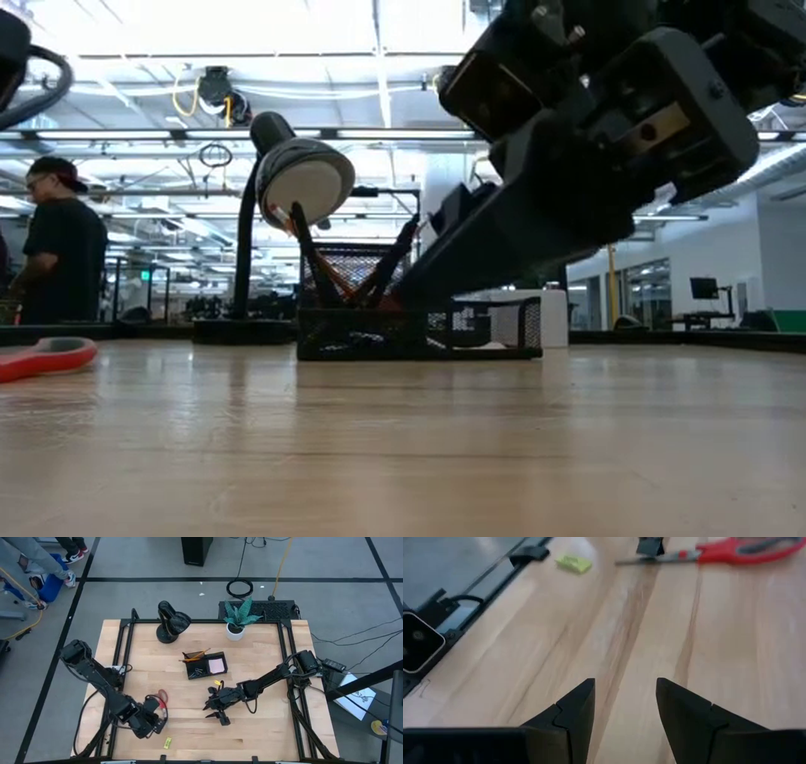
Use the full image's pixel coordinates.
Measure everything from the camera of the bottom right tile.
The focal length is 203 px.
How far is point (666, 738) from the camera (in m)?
0.130
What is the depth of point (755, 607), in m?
0.181
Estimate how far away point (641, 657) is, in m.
0.169
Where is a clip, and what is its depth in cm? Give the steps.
Location: (650, 546)
Edge pixels: (637, 547), (663, 547)
Size in the image = 663 − 637 = 26 px
Actual size ≈ 3.1 cm
Distance = focal length × actual size ÷ size in the image = 203 × 3.1 ÷ 26 = 24.2 cm
